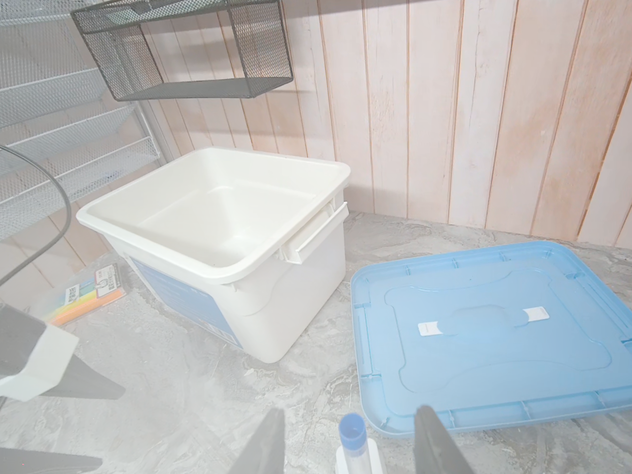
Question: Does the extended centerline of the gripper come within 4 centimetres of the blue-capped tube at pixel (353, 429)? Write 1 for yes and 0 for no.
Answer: 0

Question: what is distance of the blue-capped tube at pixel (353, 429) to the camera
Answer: 18.3 centimetres

